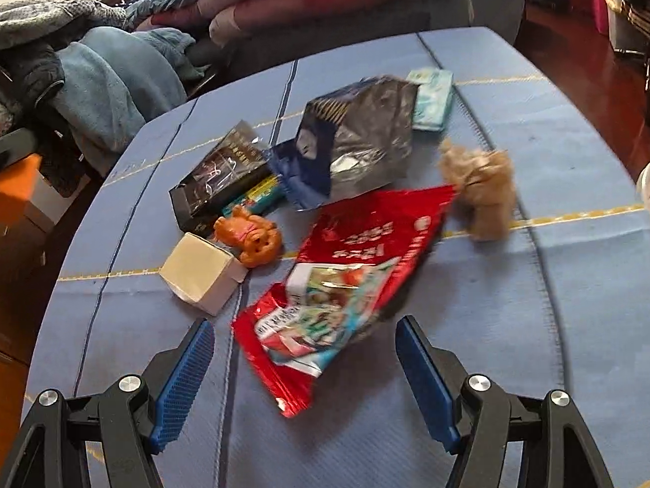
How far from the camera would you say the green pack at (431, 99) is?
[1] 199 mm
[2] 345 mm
1
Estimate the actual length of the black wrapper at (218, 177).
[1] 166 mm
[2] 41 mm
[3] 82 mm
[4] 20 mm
3
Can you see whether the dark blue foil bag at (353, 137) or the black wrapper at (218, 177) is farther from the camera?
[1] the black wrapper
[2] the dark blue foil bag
1
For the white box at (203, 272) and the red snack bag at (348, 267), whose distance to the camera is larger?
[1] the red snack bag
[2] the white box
2
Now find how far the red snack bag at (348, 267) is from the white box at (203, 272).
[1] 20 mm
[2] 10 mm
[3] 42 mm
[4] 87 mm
4
